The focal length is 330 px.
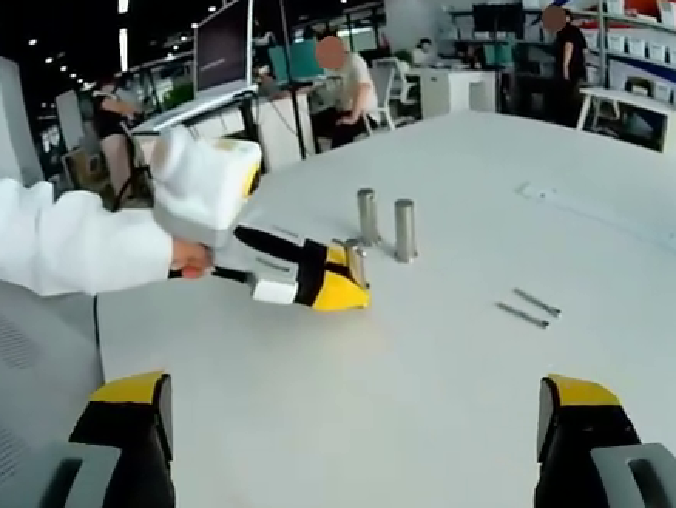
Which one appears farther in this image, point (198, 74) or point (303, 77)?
point (303, 77)

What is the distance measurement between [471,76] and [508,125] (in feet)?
9.644

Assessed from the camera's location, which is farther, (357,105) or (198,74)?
(357,105)

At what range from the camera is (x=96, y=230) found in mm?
195

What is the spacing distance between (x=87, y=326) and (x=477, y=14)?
4340mm

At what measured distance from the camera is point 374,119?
233.9 cm

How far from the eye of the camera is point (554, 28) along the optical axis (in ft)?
8.246

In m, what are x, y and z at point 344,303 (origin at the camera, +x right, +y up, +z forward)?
(0.006, -0.039, 0.260)

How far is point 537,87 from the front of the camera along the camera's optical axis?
2.904 m

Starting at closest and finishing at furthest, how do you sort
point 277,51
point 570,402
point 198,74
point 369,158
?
1. point 570,402
2. point 369,158
3. point 198,74
4. point 277,51

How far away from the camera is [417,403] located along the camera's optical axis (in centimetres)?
20.5

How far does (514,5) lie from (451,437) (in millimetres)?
4248

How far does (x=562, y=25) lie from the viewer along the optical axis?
2.410 meters

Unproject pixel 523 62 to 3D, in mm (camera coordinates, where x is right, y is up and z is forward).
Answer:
(2258, 2276, 3005)

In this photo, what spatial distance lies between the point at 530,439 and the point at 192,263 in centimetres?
27.3

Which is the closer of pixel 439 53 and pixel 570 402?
pixel 570 402

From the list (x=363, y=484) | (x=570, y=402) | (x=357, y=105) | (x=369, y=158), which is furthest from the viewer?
(x=357, y=105)

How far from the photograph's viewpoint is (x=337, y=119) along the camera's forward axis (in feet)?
7.022

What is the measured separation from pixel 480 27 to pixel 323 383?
4.230m

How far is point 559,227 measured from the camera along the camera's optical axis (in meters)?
0.350

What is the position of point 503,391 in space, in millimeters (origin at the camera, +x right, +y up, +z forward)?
(116, -98, 197)

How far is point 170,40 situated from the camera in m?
3.733

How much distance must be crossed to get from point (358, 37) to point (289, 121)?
13.167ft
